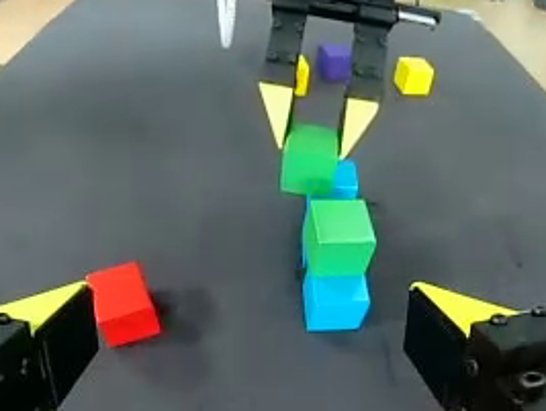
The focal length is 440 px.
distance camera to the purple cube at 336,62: 42.6 cm
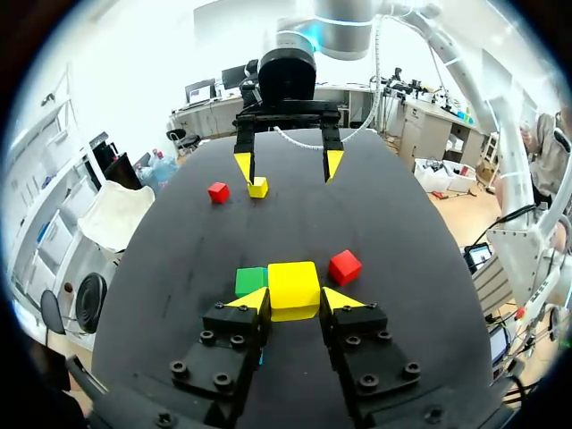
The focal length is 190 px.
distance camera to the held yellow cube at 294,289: 10.7 cm
